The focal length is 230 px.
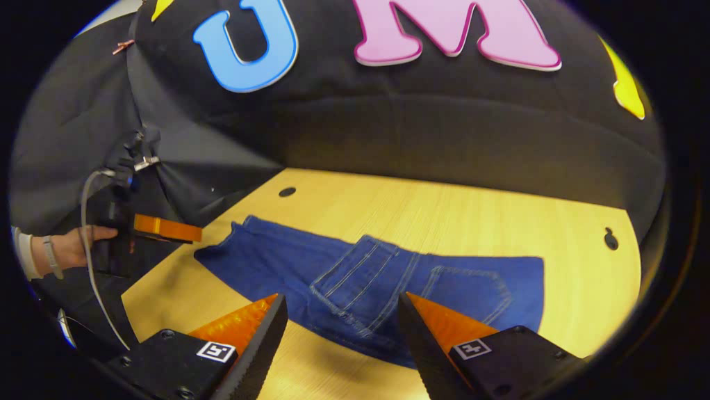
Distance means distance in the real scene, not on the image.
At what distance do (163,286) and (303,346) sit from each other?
1.306 ft

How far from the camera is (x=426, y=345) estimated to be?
0.276 ft

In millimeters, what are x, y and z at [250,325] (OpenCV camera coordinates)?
(-57, 81, 97)

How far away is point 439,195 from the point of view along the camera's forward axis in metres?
0.486

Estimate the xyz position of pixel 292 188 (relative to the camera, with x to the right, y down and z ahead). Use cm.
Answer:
(-18.2, -3.7, 63.4)

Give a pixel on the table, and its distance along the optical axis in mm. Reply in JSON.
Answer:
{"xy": [444, 205], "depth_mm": 456}

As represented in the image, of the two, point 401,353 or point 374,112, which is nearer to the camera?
point 401,353

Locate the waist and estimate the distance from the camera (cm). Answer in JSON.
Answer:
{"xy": [368, 278], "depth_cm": 31.2}

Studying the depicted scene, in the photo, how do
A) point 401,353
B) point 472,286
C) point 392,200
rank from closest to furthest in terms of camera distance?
point 401,353
point 472,286
point 392,200

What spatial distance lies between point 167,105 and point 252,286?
2.924 feet

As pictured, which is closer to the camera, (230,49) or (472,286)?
(472,286)

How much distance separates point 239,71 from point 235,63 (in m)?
0.030

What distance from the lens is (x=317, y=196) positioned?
0.579 meters

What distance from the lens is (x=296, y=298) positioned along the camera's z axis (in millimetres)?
306

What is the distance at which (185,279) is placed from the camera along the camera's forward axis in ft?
1.189

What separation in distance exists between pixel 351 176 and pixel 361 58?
1.194ft

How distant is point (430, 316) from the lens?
0.110 m

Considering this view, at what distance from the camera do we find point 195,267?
1.291 feet

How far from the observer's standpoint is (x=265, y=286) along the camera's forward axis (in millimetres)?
335
